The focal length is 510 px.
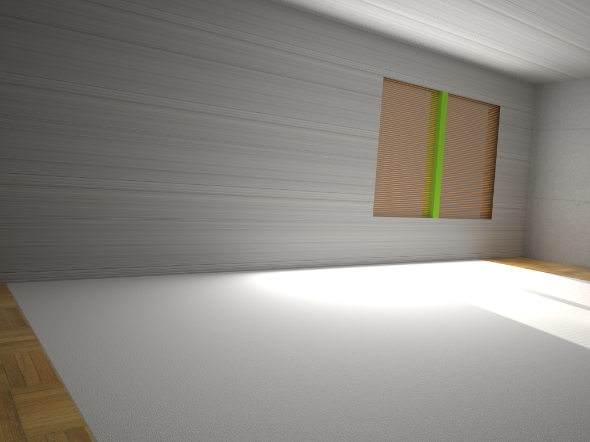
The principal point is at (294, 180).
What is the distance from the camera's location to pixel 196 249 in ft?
18.0

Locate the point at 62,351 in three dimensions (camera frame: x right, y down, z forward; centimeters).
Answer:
(-135, 100, 297)

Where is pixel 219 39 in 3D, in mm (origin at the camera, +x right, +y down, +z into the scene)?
(-817, -1526, 5533)

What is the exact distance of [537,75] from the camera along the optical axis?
8562mm

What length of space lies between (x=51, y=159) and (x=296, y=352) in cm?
290

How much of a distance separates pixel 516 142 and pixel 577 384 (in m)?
6.58

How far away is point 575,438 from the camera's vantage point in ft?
7.76

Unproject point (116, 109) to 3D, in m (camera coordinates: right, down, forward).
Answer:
(-1.73, -0.68, 4.93)

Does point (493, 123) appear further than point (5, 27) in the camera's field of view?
Yes

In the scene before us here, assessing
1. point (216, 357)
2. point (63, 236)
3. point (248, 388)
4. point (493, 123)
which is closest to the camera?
point (248, 388)

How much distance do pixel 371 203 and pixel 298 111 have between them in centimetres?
173

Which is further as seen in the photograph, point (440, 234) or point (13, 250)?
point (440, 234)

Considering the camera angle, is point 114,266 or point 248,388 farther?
point 114,266

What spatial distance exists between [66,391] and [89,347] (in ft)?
2.02

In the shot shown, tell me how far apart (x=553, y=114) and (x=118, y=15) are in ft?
24.5

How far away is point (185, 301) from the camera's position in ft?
14.1

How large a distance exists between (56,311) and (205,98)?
2659mm

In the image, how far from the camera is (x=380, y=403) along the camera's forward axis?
2584 millimetres

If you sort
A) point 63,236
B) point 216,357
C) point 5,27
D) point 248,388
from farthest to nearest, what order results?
point 63,236, point 5,27, point 216,357, point 248,388

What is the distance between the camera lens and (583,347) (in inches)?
151

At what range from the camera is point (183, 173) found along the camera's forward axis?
536 centimetres

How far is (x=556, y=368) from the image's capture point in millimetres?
3322

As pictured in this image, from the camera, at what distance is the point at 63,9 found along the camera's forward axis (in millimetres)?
4616
